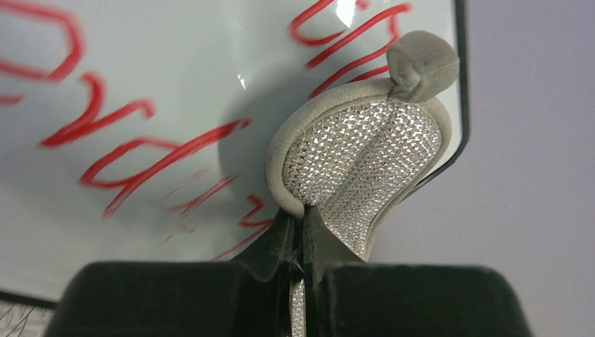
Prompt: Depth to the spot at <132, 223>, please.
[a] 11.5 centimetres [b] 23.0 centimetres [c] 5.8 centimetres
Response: a

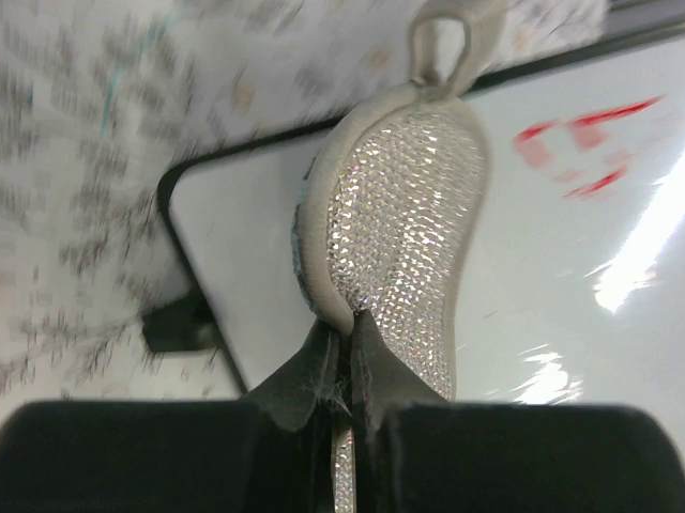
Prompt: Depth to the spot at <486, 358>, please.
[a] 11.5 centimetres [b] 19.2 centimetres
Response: b

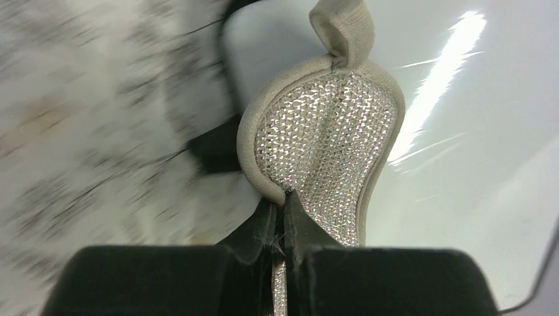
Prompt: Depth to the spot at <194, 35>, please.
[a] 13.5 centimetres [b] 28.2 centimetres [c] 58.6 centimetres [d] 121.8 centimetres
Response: a

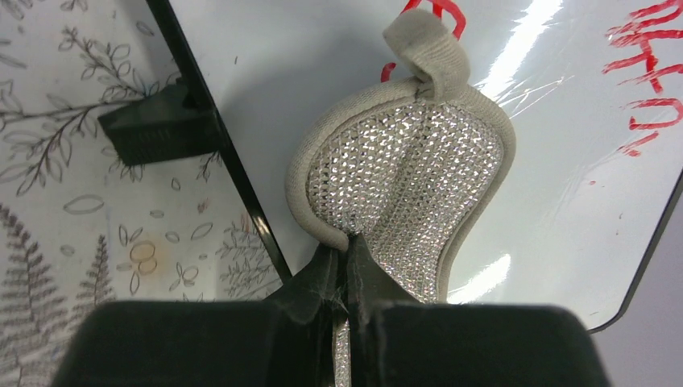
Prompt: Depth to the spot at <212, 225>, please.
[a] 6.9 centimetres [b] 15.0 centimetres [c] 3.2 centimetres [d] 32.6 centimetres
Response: b

